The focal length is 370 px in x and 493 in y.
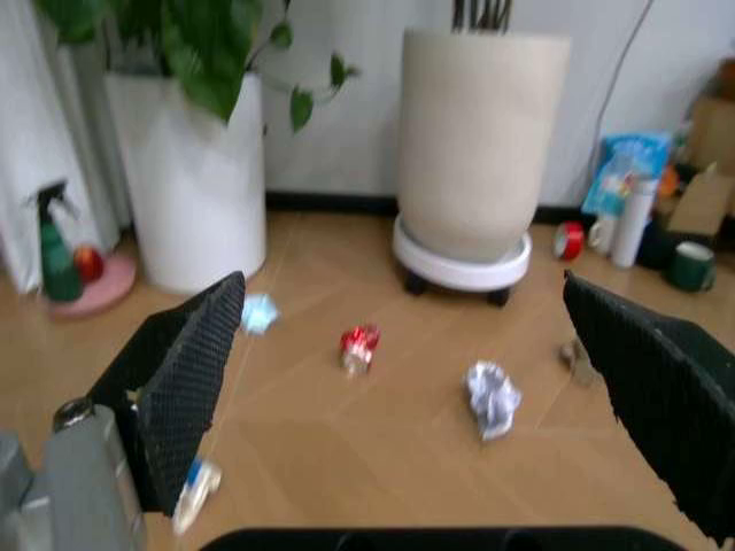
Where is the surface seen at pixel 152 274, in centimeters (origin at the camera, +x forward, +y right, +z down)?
(99.2, -56.3, -1.1)

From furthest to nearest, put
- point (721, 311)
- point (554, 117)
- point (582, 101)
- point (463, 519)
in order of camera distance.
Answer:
point (582, 101), point (721, 311), point (554, 117), point (463, 519)

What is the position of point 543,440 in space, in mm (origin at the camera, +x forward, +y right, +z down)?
(697, 339, 225)

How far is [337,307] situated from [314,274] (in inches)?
5.85

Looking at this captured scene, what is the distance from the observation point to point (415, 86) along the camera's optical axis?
2.918ft

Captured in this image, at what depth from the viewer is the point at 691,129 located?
1265 mm

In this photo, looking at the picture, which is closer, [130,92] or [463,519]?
[463,519]

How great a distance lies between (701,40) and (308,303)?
1.427m

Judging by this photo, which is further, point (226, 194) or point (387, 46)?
point (387, 46)

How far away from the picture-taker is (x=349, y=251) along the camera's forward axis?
119.4 centimetres

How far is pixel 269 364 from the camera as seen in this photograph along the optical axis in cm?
80.8

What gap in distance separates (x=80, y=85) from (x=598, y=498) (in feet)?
4.603

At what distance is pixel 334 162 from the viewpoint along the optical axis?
1.389m

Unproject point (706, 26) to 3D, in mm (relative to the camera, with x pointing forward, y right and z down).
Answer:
(1202, 1116, -618)

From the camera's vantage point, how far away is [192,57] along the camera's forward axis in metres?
0.735

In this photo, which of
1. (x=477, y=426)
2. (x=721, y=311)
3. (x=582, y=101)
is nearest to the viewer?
(x=477, y=426)

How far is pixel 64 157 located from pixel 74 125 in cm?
8.0

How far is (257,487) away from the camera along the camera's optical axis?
60.0 cm

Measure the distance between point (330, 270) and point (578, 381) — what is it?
0.667 meters

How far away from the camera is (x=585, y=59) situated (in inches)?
48.93

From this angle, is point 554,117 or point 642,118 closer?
point 554,117

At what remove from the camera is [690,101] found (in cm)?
128.1

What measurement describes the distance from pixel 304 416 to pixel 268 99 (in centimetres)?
93.3
